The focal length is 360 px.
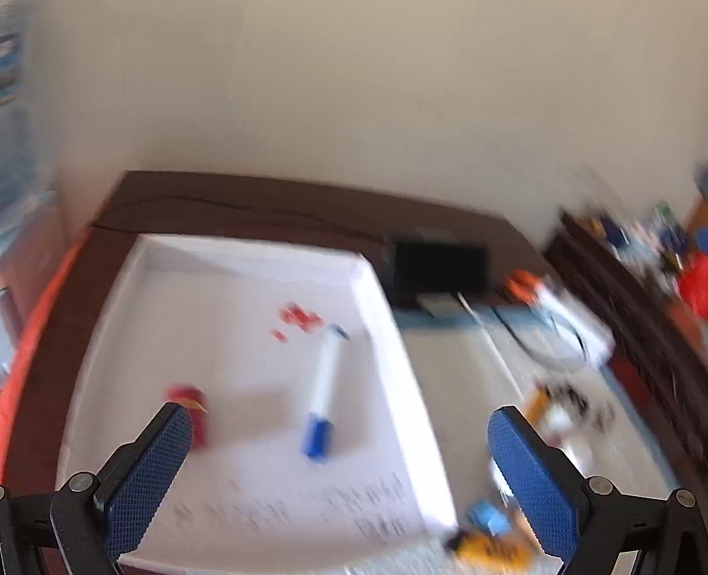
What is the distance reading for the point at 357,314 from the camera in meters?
0.381

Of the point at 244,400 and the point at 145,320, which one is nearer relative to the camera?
the point at 244,400

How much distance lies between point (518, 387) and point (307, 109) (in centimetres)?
55.8

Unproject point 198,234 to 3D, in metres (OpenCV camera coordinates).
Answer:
(-0.196, -0.070, 0.419)

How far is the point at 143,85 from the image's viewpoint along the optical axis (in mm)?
467

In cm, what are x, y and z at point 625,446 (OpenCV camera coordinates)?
(35.6, 19.5, 32.9)

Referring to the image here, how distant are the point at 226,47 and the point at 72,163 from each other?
1.184 ft

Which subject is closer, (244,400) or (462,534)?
(462,534)

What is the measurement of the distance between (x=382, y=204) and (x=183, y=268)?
391mm

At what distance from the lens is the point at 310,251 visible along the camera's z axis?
0.385 meters

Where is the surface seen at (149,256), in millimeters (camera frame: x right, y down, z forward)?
(-216, -36, 334)

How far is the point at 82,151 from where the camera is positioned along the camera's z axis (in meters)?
0.491

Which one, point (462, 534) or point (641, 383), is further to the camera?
point (641, 383)

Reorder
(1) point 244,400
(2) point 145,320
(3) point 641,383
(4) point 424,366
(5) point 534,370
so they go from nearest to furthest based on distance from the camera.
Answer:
(1) point 244,400 < (2) point 145,320 < (4) point 424,366 < (5) point 534,370 < (3) point 641,383

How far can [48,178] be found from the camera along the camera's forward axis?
0.428 meters

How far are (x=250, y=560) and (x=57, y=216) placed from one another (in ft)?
2.262

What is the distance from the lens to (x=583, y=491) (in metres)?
0.060

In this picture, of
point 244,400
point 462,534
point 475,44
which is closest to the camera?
point 462,534

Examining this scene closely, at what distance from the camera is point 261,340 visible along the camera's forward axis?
315 mm

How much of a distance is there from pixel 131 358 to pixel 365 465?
8.30 inches

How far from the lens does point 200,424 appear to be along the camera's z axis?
21.9cm

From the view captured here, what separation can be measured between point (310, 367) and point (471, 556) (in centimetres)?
20.8

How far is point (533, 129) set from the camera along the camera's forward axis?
71.4 cm
